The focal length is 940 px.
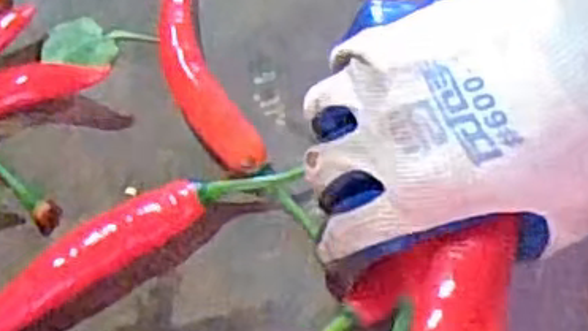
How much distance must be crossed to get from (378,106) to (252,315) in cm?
11.1

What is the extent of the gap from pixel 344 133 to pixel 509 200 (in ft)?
0.20

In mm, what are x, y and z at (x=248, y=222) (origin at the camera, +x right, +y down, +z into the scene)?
(-19, 24, 389)

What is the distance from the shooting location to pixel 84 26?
0.42 m

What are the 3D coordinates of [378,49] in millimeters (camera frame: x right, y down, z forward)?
(29, -40, 326)

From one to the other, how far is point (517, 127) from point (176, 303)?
15.9 centimetres

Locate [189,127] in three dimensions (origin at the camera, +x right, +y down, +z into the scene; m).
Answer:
(-0.045, -0.016, 0.400)

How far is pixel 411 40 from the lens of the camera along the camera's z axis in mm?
321

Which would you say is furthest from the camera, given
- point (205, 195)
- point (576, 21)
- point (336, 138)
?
point (205, 195)

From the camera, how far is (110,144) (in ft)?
1.31

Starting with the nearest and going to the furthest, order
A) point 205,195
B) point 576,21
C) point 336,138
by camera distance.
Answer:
point 576,21
point 336,138
point 205,195

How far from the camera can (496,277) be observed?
31.8 centimetres

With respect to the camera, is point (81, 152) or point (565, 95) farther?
point (81, 152)

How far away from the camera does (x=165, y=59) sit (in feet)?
1.33

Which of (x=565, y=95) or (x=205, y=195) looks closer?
(x=565, y=95)

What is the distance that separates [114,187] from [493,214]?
165 millimetres

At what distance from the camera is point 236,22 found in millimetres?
417

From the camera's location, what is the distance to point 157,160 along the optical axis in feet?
1.31

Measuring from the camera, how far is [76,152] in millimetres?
400

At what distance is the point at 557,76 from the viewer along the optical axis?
29.3 centimetres

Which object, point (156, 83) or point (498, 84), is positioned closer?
point (498, 84)

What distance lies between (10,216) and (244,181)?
0.10 m

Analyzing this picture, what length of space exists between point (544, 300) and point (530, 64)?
0.12 m
